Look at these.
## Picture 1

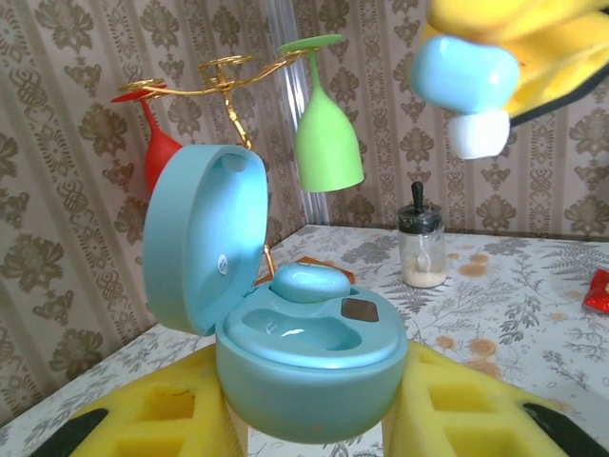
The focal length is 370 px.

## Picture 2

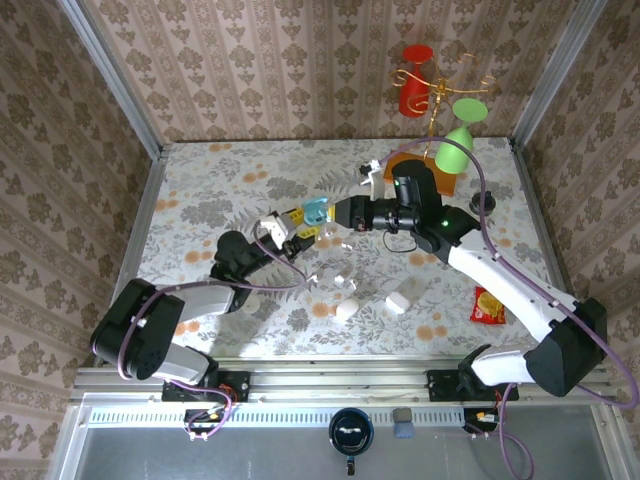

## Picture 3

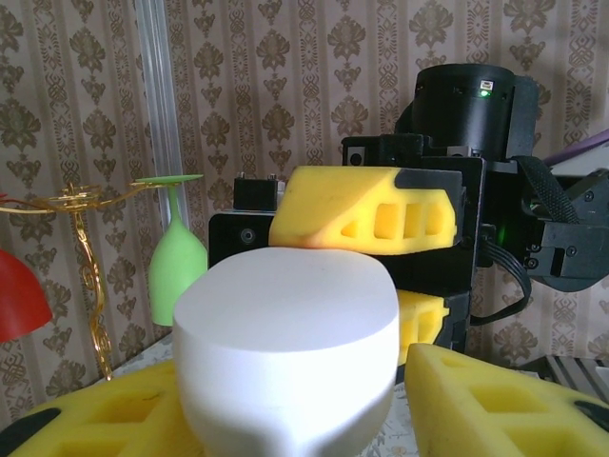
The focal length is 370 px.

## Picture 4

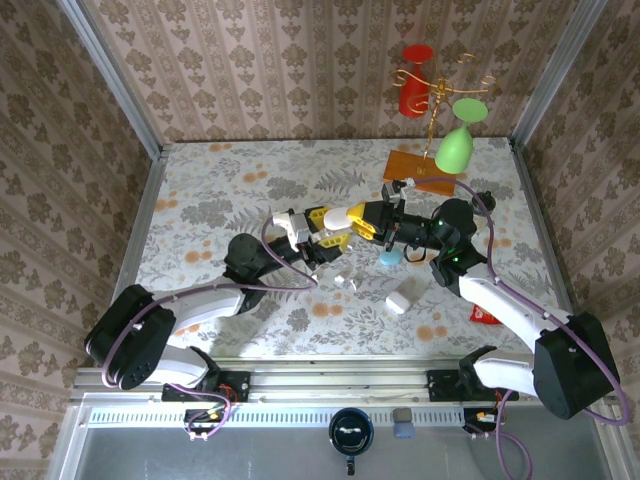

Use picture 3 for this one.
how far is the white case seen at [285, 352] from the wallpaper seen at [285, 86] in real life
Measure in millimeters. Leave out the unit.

713

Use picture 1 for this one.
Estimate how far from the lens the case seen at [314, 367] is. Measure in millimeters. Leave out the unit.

59

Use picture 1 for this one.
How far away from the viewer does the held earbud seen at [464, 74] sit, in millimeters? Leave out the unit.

78

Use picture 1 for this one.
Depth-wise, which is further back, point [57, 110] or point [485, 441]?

point [57, 110]

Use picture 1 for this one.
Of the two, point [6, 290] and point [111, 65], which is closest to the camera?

point [6, 290]

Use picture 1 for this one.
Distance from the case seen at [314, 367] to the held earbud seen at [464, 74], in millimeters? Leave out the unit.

66

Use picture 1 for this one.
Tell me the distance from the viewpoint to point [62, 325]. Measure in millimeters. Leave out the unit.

479

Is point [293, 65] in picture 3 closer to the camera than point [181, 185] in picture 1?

no

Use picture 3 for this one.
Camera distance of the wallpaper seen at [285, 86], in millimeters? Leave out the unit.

700

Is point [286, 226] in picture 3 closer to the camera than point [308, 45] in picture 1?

yes

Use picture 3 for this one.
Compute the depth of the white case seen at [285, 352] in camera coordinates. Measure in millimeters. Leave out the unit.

49

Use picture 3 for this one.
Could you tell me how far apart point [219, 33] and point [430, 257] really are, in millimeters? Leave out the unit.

733

